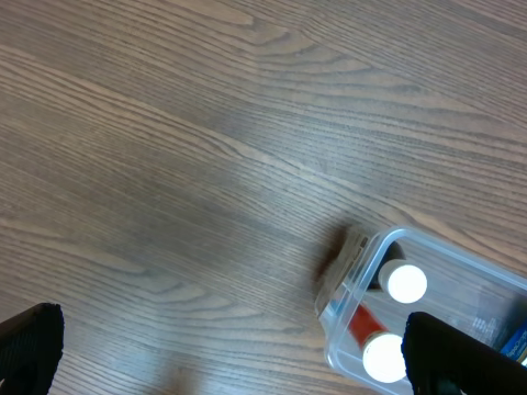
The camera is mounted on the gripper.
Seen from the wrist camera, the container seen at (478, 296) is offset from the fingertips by 26.8 centimetres to the right.
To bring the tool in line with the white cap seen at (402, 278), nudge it right.
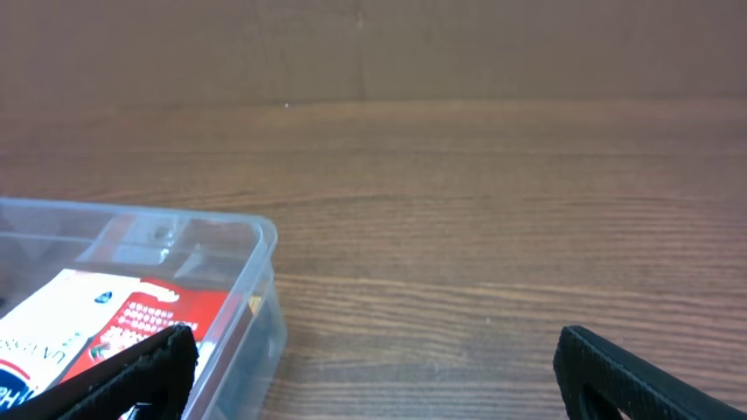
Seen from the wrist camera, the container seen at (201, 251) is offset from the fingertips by 11.7 centimetres to the left.
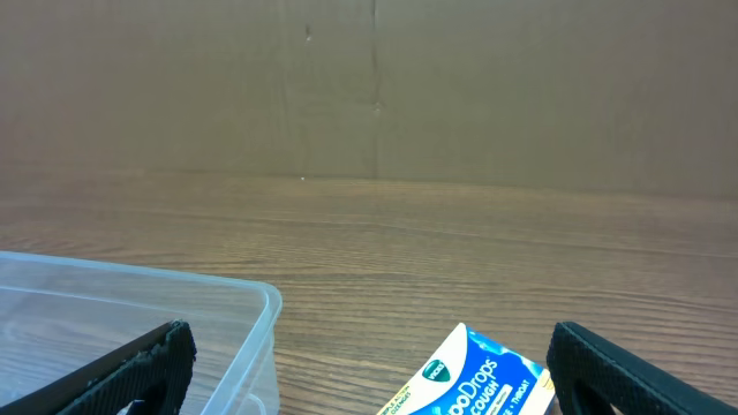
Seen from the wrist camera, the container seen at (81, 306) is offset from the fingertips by 22.3 centimetres to the left.
